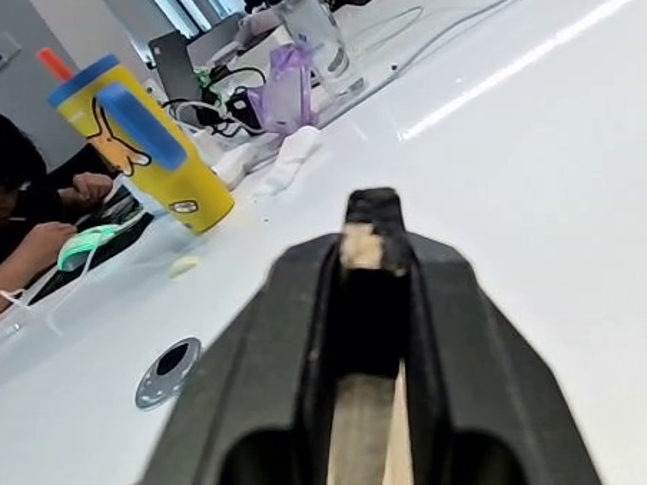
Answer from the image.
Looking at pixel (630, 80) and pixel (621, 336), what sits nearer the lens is pixel (621, 336).
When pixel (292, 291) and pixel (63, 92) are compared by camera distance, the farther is pixel (63, 92).
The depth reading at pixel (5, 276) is 33 in.
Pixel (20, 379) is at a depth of 20 in.
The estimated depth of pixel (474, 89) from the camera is 14 in.
